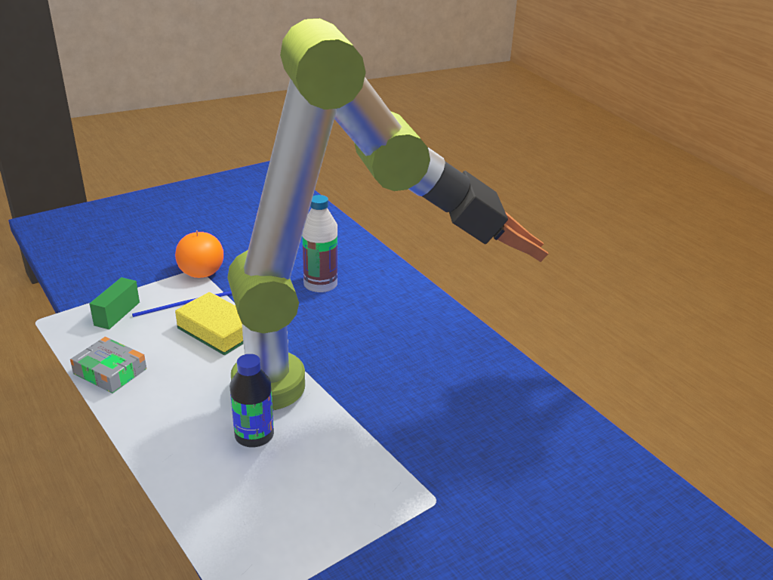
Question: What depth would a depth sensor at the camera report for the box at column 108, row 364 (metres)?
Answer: 1.17

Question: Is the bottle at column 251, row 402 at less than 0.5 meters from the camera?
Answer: No.

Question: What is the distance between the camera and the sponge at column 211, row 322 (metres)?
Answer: 1.26

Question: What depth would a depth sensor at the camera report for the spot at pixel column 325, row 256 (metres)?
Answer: 1.37

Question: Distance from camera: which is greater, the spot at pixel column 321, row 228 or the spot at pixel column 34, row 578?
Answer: spot at pixel column 34, row 578

